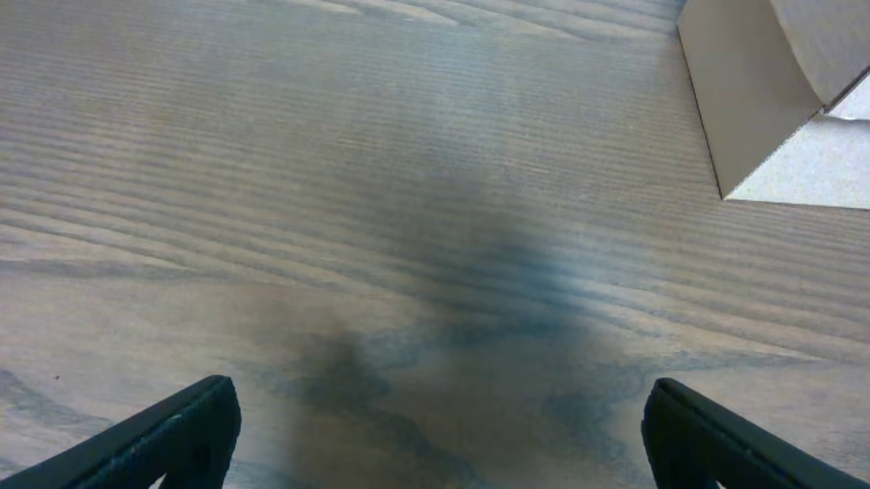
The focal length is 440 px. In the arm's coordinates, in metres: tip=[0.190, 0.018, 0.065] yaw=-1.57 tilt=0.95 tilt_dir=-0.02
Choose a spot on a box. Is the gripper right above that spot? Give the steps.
Box: pixel (778, 52)
Going straight down, the gripper lands at: (430, 434)
Offset right in the picture ≈ 0.141 m
Offset up in the picture ≈ 0.140 m
Picture right, in the arm's axes = (cos(yaw), sin(yaw)) = (cos(-1.57), sin(-1.57)) = (0.001, -1.000)
Picture up, in the arm's axes = (-sin(yaw), cos(yaw)) = (1.000, 0.001)
Move = offset right · picture right + offset up · picture up = 0.141 · (0.001, -1.000) + 0.140 · (1.000, 0.001) = (0.140, -0.141) m
New position = tip + move = (0.190, 0.018) + (0.140, -0.141) = (0.330, -0.123) m
Length of the move = √(0.140² + (-0.141)²) = 0.199 m
Lined up (within 0.02 m)? 0.199 ≥ 0.02, so no
